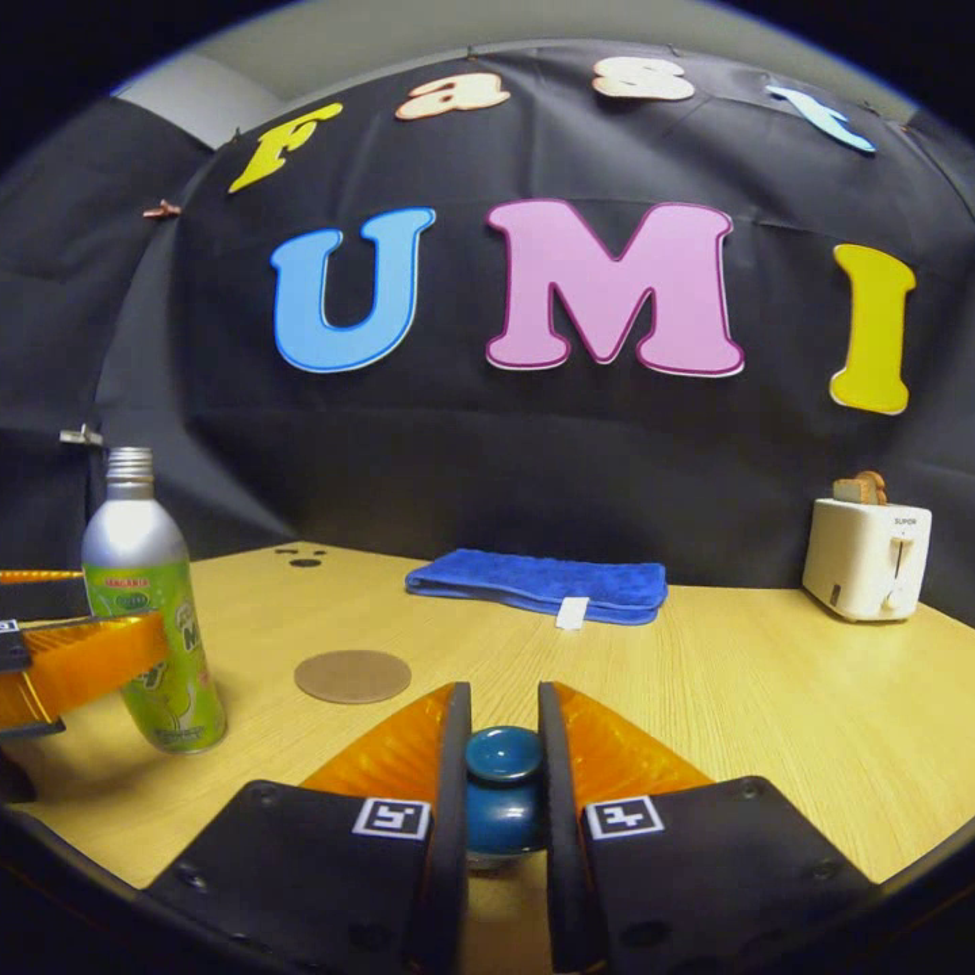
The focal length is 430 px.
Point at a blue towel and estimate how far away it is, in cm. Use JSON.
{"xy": [520, 580], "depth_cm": 62.8}
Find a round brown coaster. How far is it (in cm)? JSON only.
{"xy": [345, 675], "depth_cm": 33.5}
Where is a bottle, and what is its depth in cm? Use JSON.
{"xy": [136, 546], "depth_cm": 15.2}
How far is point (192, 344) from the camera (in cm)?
80.5
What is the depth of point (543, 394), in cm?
66.0
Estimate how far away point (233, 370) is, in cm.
79.3
